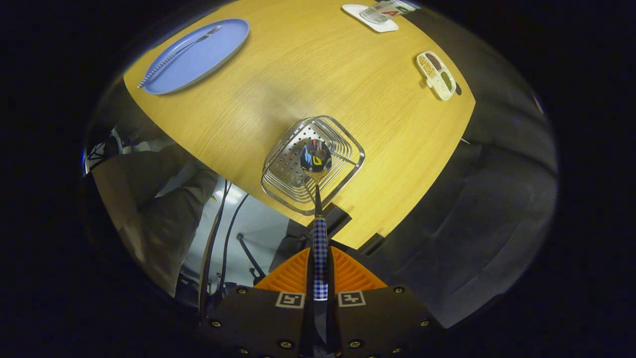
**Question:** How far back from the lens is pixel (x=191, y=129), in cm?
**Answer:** 17.7 centimeters

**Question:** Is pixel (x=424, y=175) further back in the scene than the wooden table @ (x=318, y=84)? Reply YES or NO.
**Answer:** YES

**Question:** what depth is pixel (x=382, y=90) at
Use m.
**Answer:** 0.233 meters

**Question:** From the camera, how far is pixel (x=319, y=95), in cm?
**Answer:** 21.4 centimeters

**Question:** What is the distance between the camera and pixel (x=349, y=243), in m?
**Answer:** 0.367 meters

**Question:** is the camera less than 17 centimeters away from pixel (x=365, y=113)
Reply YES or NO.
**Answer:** NO

